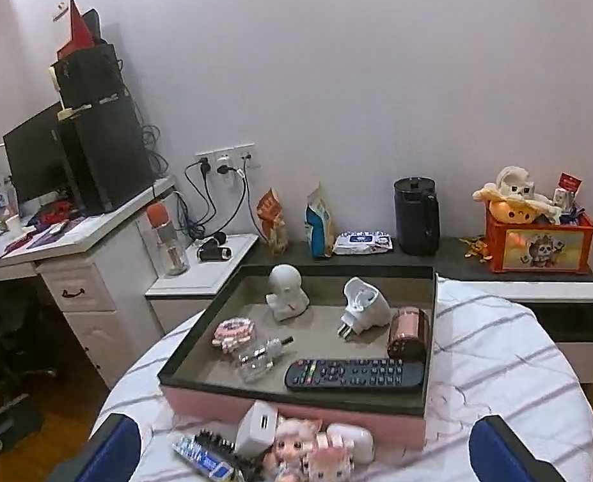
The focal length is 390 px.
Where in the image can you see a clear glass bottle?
(260,362)

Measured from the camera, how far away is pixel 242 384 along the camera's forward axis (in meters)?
0.436

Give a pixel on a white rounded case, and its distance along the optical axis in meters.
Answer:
(354, 435), 0.305 meters

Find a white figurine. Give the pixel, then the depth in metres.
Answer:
[286,291], 0.516 metres

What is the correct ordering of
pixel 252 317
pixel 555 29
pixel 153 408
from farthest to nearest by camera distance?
1. pixel 555 29
2. pixel 252 317
3. pixel 153 408

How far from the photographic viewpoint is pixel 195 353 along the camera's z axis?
0.460 m

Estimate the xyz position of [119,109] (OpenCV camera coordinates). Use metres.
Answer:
(-0.632, -0.497, 1.277)

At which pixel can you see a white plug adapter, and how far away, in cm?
[358,301], 48.2 cm

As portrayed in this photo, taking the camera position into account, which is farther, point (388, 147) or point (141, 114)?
point (141, 114)

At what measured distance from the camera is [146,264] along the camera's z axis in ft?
4.375

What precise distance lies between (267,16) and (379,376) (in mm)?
1197

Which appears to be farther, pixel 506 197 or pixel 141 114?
pixel 141 114

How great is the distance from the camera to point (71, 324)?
125.8 centimetres

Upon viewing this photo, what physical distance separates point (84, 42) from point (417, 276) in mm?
1313

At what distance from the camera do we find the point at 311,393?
398 millimetres

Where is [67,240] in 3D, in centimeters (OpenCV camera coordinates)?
(-72.0, -2.7, 110.0)

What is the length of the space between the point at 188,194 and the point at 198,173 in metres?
0.105

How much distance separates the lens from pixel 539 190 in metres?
1.148

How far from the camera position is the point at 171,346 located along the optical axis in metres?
0.531

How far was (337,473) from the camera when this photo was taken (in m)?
0.292

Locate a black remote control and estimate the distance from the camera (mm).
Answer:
(355, 374), 396 mm

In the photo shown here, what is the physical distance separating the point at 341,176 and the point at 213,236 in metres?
0.540

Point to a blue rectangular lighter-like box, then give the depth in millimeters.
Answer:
(208,467), 324 millimeters
